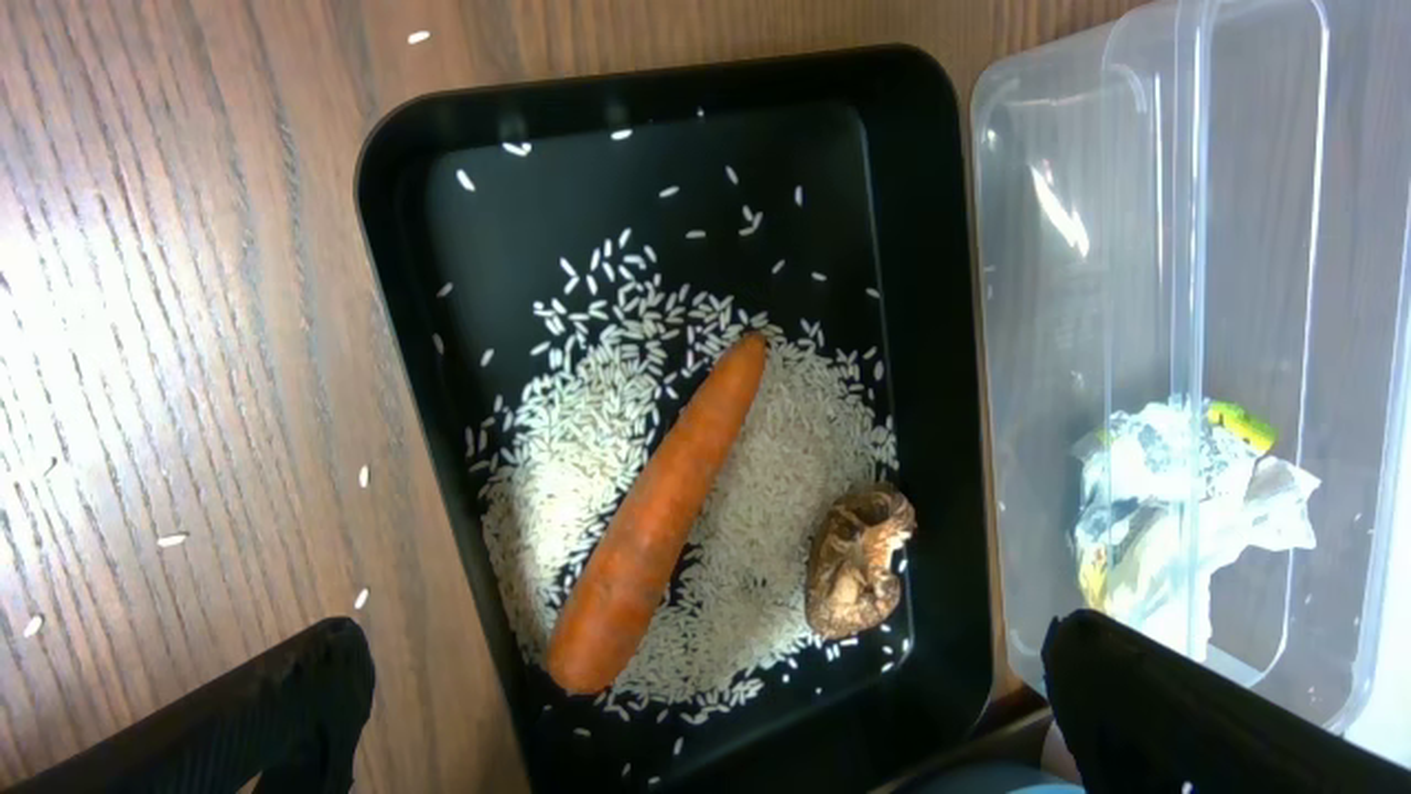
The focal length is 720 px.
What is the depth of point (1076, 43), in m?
0.292
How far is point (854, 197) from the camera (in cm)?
26.9
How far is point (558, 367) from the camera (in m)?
0.236
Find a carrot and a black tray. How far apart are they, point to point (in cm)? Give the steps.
Carrot: at (658, 514), depth ≈ 23.9 cm
Black tray: at (395, 199), depth ≈ 20.5 cm
Offset in the image plane ≈ 12.1 cm
Depth offset = 23.9 − 20.5 = 3.4 cm
Straight-line distance = √(offset in the image plane² + depth offset²) = √(12.1² + 3.4²) = 12.6 cm
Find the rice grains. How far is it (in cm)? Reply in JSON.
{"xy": [770, 477], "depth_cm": 27.3}
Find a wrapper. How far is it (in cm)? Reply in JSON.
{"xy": [1167, 506], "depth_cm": 32.6}
